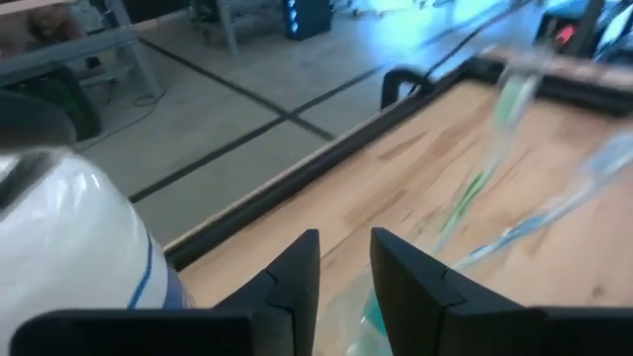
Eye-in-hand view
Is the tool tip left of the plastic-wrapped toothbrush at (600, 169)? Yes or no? Yes
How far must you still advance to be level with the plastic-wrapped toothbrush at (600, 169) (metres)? Approximately 0.087 m
